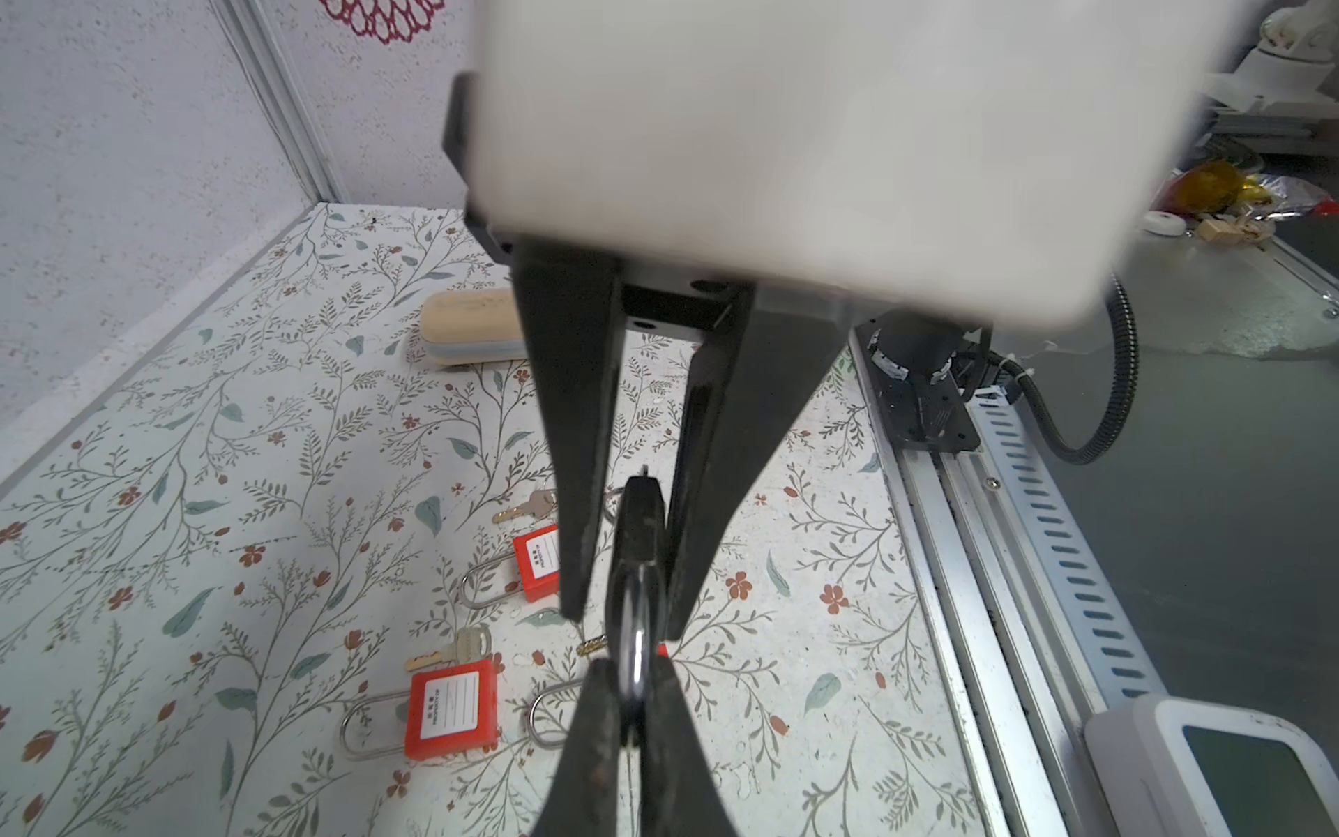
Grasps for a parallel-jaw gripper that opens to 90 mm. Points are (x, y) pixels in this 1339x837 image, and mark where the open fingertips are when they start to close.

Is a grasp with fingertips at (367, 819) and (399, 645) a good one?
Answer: No

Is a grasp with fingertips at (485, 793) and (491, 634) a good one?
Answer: Yes

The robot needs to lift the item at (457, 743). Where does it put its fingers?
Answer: [[397, 724], [517, 700]]

